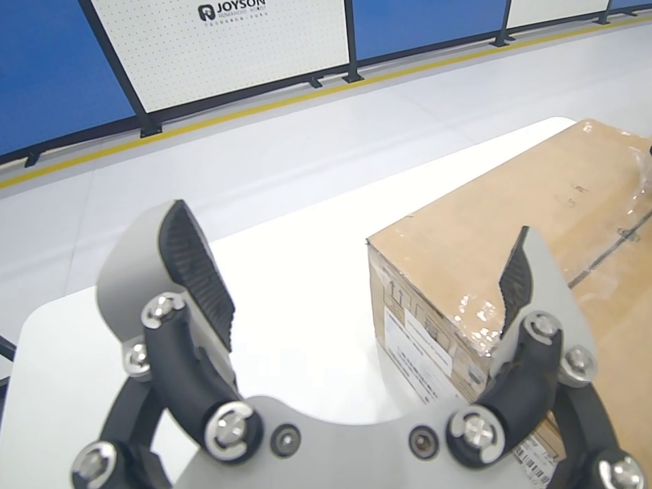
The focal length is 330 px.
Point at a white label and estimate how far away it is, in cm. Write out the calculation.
Position in the image: (416, 330)
Edge pixels: (405, 318), (452, 370)
Size in the image = sqrt((452 - 405)^2 + (370 - 318)^2) = 70 px
Real size: about 4.8 cm
Distance from the camera = focal length * real size / size in the image = 330 * 4.8 / 70 = 22.6 cm
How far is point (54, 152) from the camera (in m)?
2.064
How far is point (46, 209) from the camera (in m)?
1.633
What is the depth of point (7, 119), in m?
1.798
